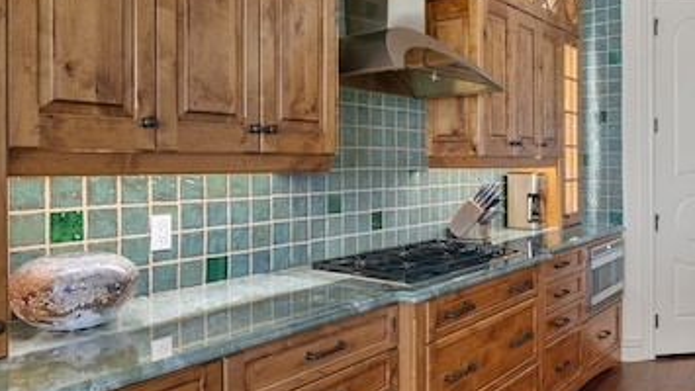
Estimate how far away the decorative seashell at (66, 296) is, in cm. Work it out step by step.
Opposite edges: (8, 291), (136, 287)
Real span ≈ 30.9 cm
Span in pixels = sqrt((136 - 8)^2 + (291 - 287)^2) = 128 px
Focal length ≈ 620 px
Depth = focal length * real span / span in pixels = 620 * 30.9 / 128 = 149.7 cm
